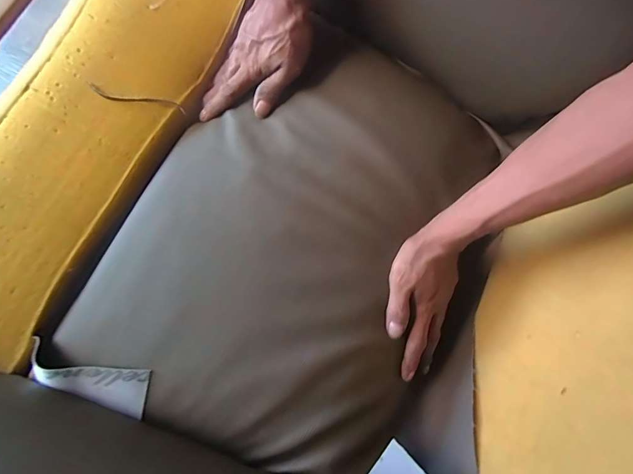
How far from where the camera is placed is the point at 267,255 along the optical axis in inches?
16.36

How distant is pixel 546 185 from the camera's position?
1.033 ft

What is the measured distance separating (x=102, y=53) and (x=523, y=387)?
568 mm

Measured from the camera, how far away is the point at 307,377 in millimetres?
396

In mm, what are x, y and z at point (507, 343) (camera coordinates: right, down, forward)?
(222, 123, 428)

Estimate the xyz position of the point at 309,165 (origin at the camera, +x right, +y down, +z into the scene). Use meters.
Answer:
(-0.006, -0.080, 0.427)

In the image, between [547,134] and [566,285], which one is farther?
[566,285]

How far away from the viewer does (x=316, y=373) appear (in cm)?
39.9

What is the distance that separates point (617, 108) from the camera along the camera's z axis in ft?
0.889

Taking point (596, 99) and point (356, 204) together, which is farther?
point (356, 204)

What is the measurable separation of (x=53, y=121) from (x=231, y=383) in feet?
1.035

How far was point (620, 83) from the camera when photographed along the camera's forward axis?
27.3cm

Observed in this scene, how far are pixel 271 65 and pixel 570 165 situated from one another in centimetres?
30.9

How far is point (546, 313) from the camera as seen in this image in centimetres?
41.1

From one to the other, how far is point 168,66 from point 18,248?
0.775ft

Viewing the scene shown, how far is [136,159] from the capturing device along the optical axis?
414 mm

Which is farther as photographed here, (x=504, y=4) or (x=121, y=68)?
(x=121, y=68)

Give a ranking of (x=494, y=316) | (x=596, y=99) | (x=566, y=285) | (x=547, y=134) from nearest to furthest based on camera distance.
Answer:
1. (x=596, y=99)
2. (x=547, y=134)
3. (x=566, y=285)
4. (x=494, y=316)

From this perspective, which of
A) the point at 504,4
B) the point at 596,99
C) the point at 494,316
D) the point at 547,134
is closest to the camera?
the point at 596,99

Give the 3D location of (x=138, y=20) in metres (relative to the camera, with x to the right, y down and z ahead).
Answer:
(-0.192, -0.237, 0.423)

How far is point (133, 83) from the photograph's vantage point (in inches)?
16.39

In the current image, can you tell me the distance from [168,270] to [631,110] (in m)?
0.420

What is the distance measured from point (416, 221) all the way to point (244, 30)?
282mm
